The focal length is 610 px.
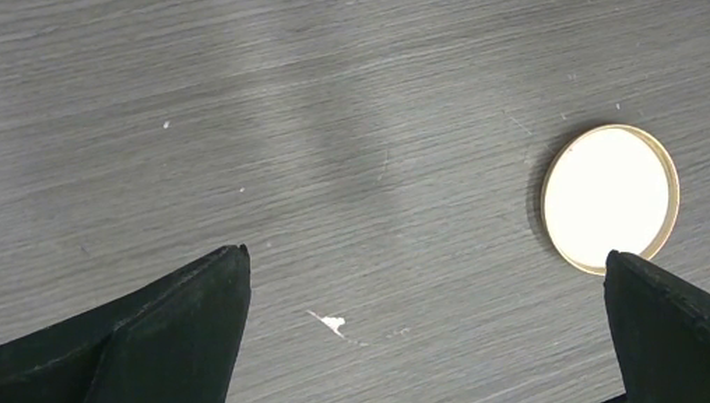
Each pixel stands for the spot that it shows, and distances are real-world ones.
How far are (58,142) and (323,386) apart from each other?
174mm

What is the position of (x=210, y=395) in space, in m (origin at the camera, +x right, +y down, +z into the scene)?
(-0.029, 0.040, 0.130)

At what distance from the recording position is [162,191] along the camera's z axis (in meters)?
0.299

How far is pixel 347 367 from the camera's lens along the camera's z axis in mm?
325

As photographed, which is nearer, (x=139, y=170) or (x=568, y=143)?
(x=139, y=170)

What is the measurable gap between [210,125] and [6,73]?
0.087 meters

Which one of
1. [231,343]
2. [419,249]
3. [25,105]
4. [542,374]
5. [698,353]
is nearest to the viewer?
[698,353]

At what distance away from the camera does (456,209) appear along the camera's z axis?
0.321 metres

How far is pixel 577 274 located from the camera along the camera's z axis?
0.337m

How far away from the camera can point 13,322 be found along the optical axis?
0.299m

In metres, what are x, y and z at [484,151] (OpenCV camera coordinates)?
(0.070, -0.027, 0.319)

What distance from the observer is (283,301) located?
0.315 meters

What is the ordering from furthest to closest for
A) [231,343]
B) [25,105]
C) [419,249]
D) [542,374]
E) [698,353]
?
[542,374]
[419,249]
[25,105]
[231,343]
[698,353]

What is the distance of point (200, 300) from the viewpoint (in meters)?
0.124

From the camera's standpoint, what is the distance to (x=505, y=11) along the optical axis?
310mm

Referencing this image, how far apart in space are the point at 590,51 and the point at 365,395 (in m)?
0.225

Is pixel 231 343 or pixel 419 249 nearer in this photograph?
pixel 231 343

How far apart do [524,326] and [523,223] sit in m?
0.060

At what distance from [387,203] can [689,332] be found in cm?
22.6

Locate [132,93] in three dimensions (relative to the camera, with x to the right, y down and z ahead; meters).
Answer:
(-0.101, -0.050, 0.291)

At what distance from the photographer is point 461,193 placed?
320 mm

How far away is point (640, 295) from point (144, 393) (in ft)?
0.306
